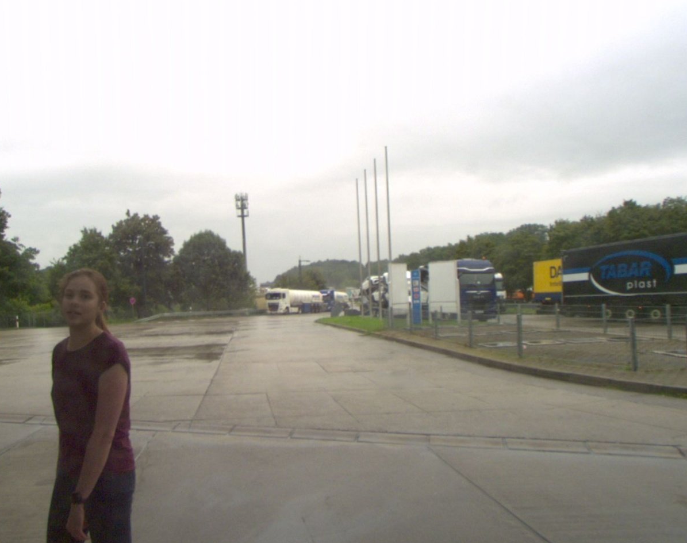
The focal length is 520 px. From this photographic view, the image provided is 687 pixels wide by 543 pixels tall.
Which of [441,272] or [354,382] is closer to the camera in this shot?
[354,382]

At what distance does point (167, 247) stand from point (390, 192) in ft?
117

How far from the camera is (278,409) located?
25.9 feet

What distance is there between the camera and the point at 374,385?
33.0 ft

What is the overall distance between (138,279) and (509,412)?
55.8 m

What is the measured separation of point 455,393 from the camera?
367 inches

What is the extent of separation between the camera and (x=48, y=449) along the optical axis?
1679mm

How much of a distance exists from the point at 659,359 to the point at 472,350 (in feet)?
12.9

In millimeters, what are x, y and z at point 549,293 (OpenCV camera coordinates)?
(13816, 1686, 39304)

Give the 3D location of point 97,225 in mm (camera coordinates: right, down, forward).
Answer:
(-26449, -4897, 52483)

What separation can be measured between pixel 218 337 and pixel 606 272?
19967mm

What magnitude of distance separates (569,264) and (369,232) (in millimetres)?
11522

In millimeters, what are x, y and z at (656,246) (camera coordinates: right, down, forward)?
(13899, -1030, 26796)

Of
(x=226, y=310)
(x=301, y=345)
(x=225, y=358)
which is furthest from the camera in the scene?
(x=226, y=310)

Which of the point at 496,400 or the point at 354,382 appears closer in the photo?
the point at 496,400

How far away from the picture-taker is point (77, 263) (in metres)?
51.5

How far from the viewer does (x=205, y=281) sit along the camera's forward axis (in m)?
61.5

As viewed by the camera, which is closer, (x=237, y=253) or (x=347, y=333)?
(x=347, y=333)

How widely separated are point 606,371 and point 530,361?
1.79 m

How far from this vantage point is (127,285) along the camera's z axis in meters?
51.7

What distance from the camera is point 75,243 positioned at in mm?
51115

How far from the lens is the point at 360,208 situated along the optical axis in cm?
3747

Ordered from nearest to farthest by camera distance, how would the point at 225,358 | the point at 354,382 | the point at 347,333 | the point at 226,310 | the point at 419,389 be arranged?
1. the point at 419,389
2. the point at 354,382
3. the point at 225,358
4. the point at 347,333
5. the point at 226,310
